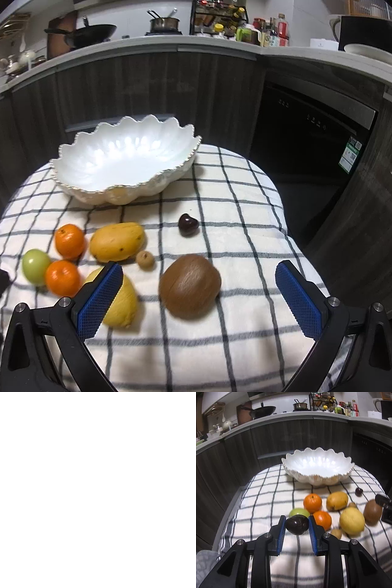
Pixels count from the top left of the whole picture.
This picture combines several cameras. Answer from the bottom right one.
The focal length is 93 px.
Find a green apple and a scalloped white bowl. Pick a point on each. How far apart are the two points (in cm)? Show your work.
Green apple: pixel (298, 512), depth: about 18.4 cm
Scalloped white bowl: pixel (317, 466), depth: about 41.7 cm
Offset in the image plane: about 19.5 cm
Depth offset = 41.7 - 18.4 = 23.3 cm
Straight-line distance = sqrt(offset in the image plane^2 + depth offset^2) = sqrt(19.5^2 + 23.3^2) = 30.4 cm
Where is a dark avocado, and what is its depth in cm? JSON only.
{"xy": [297, 524], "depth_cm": 10.2}
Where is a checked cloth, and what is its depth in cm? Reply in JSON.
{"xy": [271, 494], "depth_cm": 30.0}
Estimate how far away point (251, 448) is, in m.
0.780
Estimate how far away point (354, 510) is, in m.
0.163
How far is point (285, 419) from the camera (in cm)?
62.2
